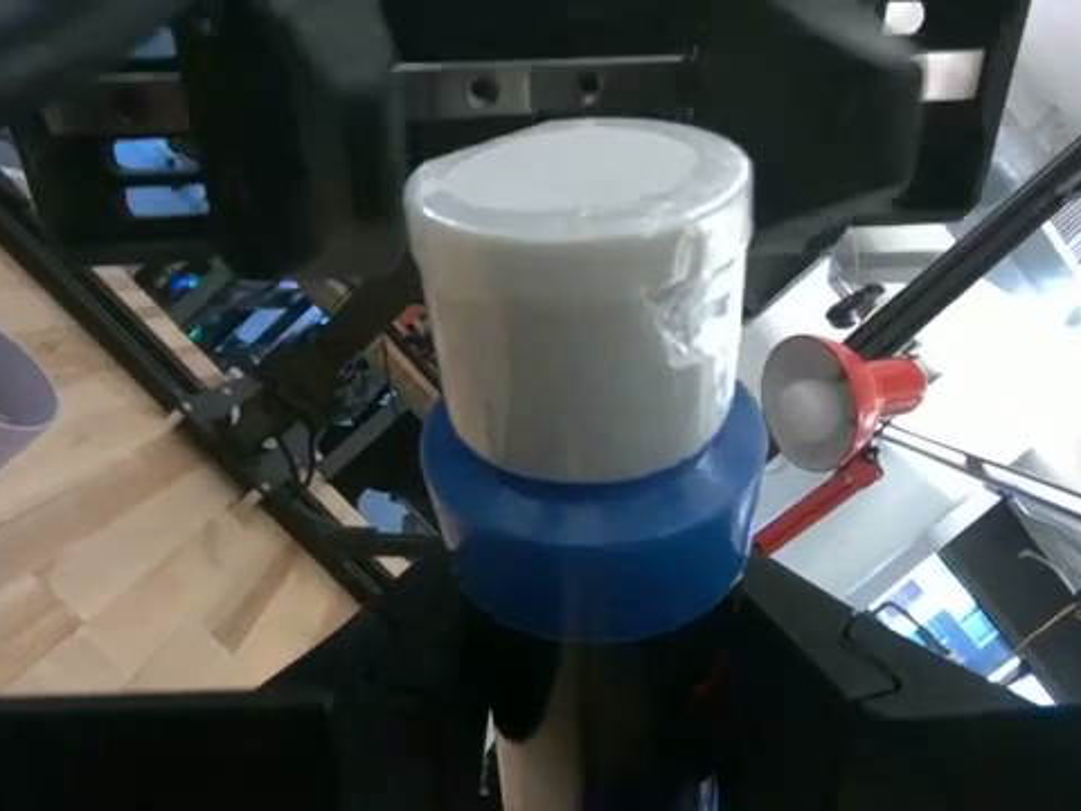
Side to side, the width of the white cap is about 25 mm.
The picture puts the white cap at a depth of 51 mm.
